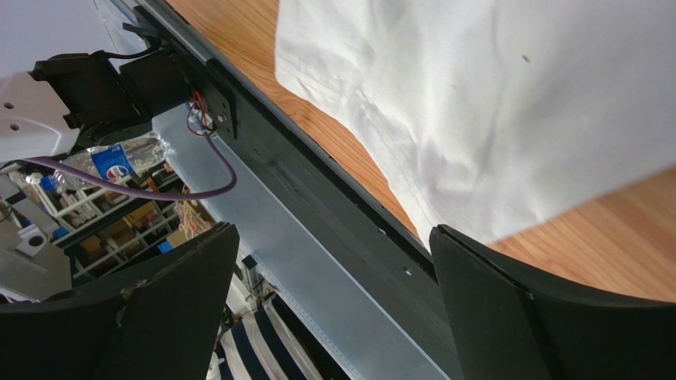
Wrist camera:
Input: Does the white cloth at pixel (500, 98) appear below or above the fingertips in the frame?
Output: above
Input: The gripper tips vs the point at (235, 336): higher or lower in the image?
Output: higher
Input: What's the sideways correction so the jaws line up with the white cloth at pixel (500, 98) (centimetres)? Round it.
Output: right by 7 centimetres
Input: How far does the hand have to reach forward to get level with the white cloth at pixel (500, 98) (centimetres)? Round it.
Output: 4 centimetres
